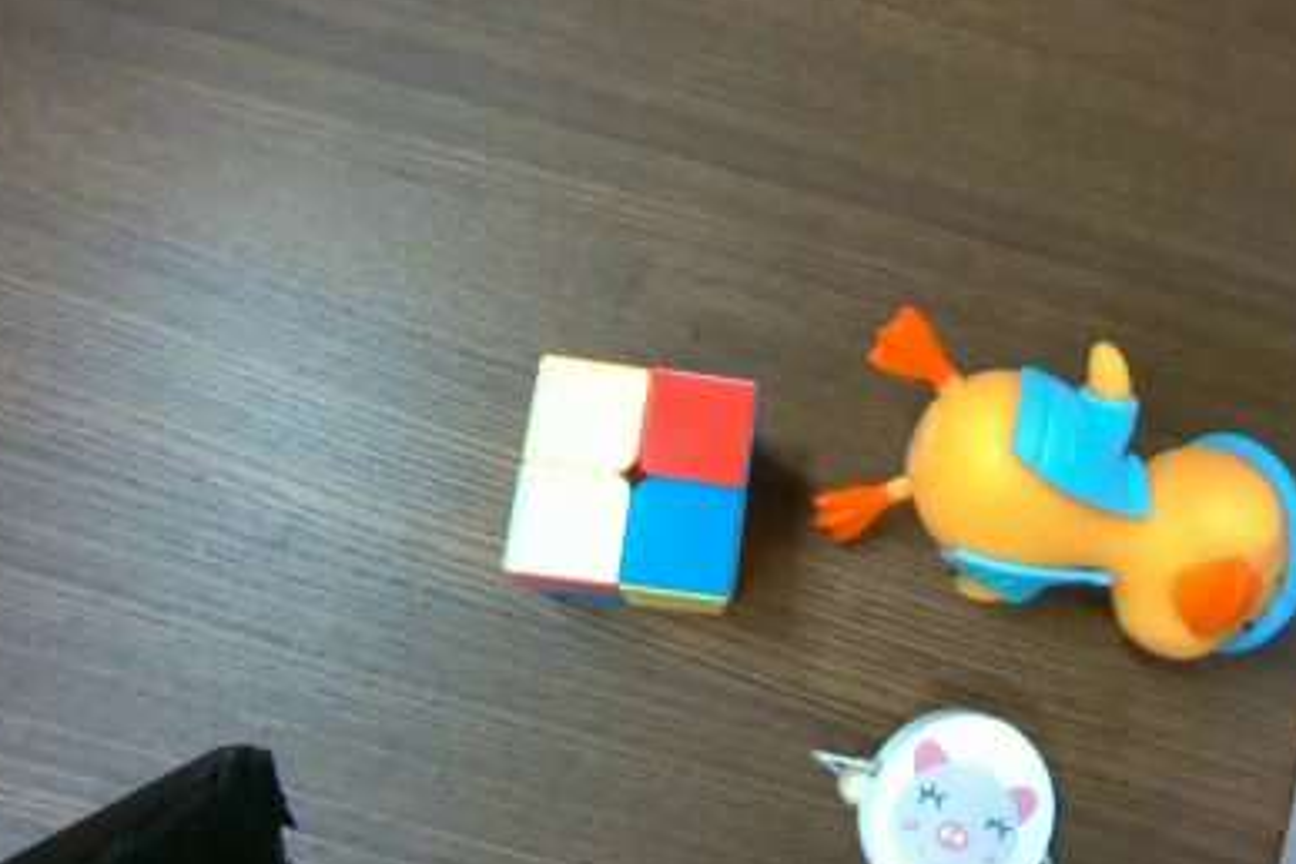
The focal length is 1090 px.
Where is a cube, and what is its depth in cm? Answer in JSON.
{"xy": [684, 514], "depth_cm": 23.8}
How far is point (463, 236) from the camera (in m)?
0.300
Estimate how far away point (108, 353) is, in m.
0.281
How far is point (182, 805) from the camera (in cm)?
8.1
